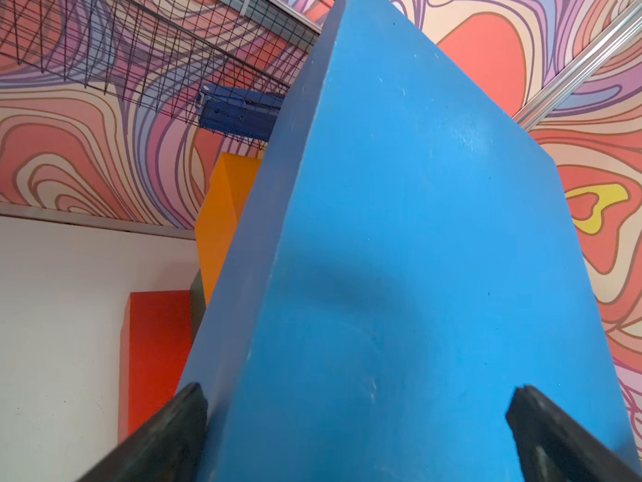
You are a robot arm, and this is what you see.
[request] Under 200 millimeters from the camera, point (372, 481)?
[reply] Yes.
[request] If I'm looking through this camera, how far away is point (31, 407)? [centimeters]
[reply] 44.0 centimeters.
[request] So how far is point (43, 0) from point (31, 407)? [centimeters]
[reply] 45.7 centimeters.
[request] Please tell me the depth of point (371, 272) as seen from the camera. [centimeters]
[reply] 12.3 centimeters.
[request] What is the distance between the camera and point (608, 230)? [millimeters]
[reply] 481 millimeters.
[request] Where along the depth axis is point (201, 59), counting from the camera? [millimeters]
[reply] 455 millimeters.
